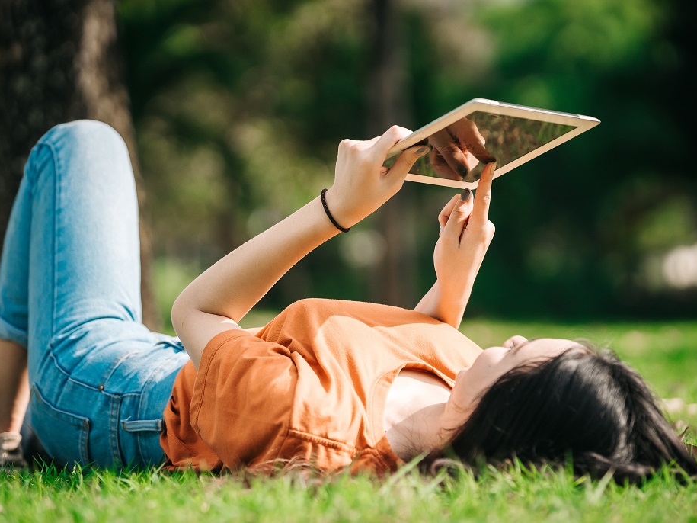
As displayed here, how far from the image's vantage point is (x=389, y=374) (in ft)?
6.60

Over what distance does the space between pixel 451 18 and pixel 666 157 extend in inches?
213

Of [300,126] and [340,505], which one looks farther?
[300,126]

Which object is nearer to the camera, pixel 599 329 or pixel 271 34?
pixel 599 329

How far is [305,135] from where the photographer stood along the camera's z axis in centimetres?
1530

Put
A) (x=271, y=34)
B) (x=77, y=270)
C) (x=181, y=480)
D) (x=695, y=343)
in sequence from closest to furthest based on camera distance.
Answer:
(x=181, y=480), (x=77, y=270), (x=695, y=343), (x=271, y=34)

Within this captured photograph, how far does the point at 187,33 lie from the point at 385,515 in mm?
12627

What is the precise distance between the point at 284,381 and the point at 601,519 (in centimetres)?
82

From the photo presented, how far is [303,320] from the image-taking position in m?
2.04

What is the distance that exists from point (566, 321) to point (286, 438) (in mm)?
11055

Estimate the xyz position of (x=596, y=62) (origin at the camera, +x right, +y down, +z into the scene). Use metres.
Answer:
(5.33, -4.27, 14.56)

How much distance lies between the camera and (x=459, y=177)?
89.1 inches

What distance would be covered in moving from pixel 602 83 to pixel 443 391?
45.6 feet

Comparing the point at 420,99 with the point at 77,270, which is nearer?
the point at 77,270

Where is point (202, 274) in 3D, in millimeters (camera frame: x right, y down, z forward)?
(-442, 40, 2052)

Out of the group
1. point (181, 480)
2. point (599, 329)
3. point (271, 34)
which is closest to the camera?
point (181, 480)

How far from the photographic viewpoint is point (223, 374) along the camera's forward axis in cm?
186

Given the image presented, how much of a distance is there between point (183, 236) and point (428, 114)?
20.1 meters

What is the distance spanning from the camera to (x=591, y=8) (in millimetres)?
15195

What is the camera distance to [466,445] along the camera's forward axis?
6.21ft

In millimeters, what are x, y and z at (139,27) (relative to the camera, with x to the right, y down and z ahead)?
(-3848, -4318, 12529)

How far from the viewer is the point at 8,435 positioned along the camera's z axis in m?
2.54

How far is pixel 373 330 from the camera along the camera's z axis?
213 cm
